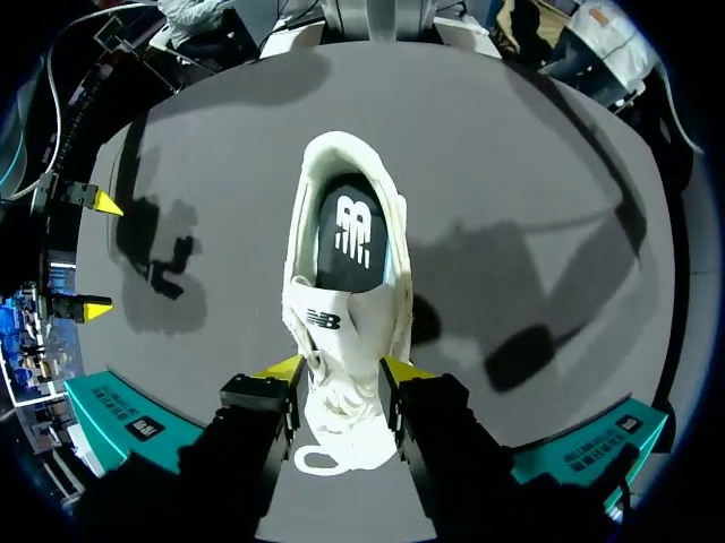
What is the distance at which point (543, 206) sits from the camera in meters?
0.217

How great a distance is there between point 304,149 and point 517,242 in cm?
26.5

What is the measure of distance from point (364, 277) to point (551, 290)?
22.5 cm

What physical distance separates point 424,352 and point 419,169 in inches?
7.60

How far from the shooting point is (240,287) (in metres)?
0.251

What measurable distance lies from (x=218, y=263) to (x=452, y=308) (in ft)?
0.883

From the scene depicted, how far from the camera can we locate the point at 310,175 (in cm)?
14.5

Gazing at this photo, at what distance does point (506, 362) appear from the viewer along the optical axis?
0.215 meters

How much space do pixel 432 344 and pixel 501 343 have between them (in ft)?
0.267

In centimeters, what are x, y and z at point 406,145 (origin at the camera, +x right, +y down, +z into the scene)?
(5.8, -14.1, 23.9)

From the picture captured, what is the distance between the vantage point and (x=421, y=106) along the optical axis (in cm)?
23.9

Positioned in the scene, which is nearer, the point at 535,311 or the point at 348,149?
the point at 348,149

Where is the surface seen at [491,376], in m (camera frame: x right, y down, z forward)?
(0.151, 0.117, 0.216)

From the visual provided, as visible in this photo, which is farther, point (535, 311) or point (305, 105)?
point (305, 105)

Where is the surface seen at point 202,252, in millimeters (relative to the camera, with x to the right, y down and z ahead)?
(-193, -23, 260)

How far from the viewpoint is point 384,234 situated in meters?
0.196

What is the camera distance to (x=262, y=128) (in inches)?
10.24

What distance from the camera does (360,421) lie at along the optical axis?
0.156 meters

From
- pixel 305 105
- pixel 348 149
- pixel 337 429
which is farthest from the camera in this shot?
pixel 305 105

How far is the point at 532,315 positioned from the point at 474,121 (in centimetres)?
24.4

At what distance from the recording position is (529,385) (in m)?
0.208

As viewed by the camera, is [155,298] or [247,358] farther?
[155,298]

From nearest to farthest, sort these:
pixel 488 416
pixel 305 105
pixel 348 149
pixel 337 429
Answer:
1. pixel 348 149
2. pixel 337 429
3. pixel 488 416
4. pixel 305 105
